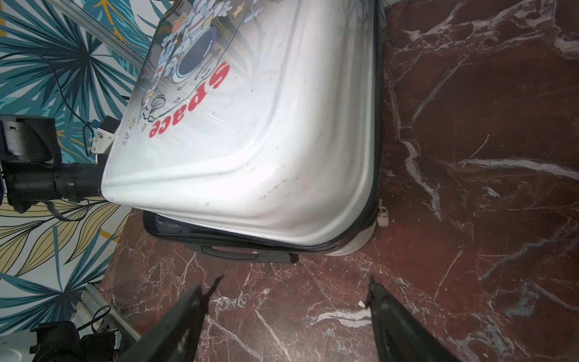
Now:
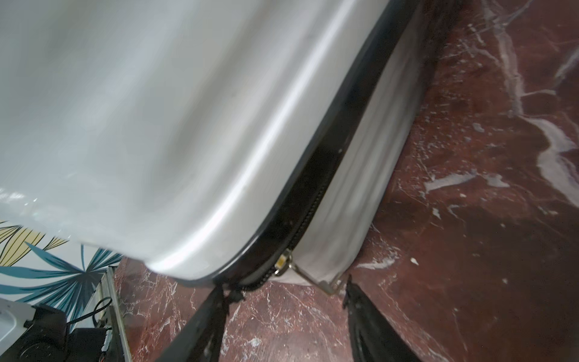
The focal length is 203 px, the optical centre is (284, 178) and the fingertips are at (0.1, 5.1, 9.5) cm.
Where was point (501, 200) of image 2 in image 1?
[391, 183]
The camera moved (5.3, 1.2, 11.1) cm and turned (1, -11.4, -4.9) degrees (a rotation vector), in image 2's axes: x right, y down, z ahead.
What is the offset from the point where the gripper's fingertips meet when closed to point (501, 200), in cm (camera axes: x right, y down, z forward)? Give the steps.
Match in image 1: (391, 183)
Lens distortion: small
Corrected for the turn = (391, 183) rotated by (-1, 11.4, 4.9) degrees = (448, 200)
Disparity in x = 448 - 501 = -53 px
Pixels from centre = 448 - 284 = 164 px
Depth = (focal length · move right - pixels from centre · move ahead) / disparity = (203 · 5.3 - 164 · 11.1) / (-53) = (1075.9 - 1820.4) / (-53) = -744.5 / (-53) = 14.0 cm
Right of the camera = (x - centre x) · depth / focal length = (501 - 284) · 14.0 / 203 = 15.0 cm
Down from the camera = (y - centre y) · depth / focal length = (200 - 178) · 14.0 / 203 = 1.5 cm
Offset = (right, down, depth) - fingertips = (15.0, 1.5, 14.0) - (0.1, 5.1, 9.5) = (14.9, -3.6, 4.5) cm
Between the fingers? no
